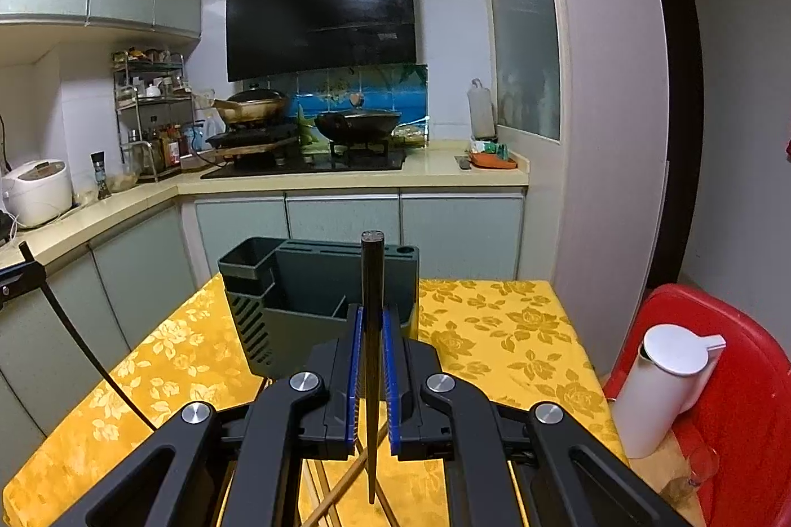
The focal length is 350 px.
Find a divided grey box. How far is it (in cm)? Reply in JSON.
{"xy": [289, 292], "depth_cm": 38.4}
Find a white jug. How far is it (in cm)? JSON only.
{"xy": [643, 414], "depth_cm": 37.5}
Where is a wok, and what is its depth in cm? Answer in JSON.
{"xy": [345, 127], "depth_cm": 112.0}
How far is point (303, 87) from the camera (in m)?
1.479
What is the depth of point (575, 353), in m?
0.390
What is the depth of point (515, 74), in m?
1.059
